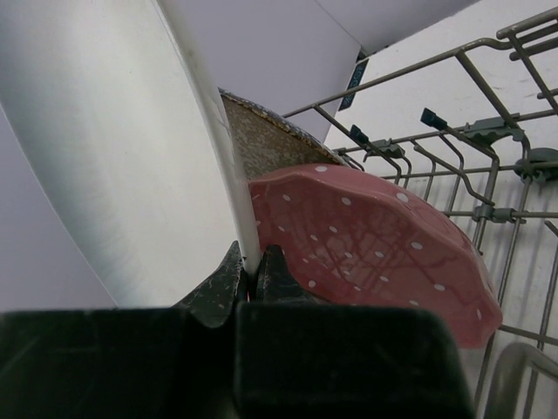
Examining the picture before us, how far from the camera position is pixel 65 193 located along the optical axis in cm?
23.2

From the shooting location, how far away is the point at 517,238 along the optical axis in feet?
0.93

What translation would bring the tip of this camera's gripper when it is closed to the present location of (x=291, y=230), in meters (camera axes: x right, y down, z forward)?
(0.020, -0.003, 0.117)

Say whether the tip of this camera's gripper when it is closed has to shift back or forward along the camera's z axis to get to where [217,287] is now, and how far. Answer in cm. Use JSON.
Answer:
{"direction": "back", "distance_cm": 5.6}

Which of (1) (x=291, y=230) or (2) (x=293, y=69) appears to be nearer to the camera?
(1) (x=291, y=230)

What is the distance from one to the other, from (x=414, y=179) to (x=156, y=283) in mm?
285

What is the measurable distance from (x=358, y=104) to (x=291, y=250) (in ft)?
1.27

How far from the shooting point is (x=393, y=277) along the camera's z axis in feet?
0.76

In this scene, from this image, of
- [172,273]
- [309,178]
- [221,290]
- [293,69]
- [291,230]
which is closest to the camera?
[221,290]

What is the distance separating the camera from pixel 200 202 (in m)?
0.17

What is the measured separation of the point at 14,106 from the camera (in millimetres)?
187

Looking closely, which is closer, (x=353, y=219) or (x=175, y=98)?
(x=175, y=98)

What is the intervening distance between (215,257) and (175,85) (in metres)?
0.09

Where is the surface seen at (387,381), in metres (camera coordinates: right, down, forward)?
(0.010, 0.015, 0.030)

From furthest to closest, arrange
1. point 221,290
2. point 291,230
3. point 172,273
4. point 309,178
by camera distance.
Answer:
1. point 291,230
2. point 172,273
3. point 309,178
4. point 221,290

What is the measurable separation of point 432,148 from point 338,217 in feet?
0.85

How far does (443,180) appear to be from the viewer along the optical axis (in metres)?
0.34

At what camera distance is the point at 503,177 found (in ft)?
1.00

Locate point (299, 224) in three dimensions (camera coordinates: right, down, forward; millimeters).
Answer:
(20, 9, 252)

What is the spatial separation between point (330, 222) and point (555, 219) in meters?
0.19

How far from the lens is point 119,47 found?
17.2cm

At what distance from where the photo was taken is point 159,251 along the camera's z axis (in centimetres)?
21.8

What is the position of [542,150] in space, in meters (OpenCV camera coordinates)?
(0.218, -0.050, 0.273)

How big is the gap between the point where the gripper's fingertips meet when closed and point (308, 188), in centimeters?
6.9

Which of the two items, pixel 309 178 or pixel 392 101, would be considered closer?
pixel 309 178

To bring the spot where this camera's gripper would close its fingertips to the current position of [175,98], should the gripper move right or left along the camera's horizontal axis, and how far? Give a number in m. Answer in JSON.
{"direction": "left", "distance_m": 0.042}

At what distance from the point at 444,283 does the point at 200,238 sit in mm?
145
